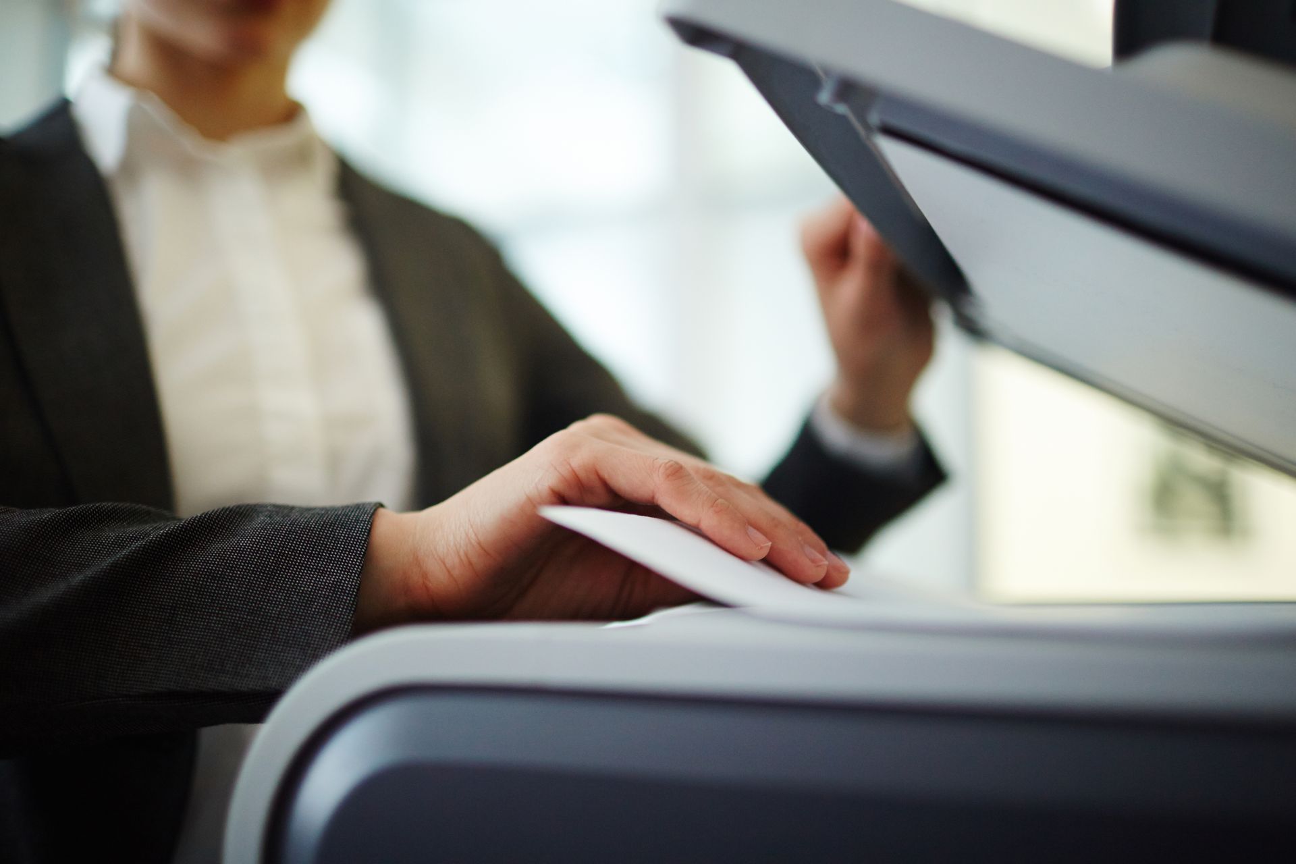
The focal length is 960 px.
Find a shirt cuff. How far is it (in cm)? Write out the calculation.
Position in the image: (865, 442)
Edges: (810, 421), (918, 463)
Size in the image = sqrt((918 - 810)**2 + (463 - 421)**2) = 116 px
Real size ~ 7.5 cm
Depth = focal length * real size / size in the image = 960 * 7.5 / 116 = 62.1 cm
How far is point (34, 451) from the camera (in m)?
0.456
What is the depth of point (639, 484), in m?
0.346
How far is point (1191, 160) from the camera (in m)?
0.262
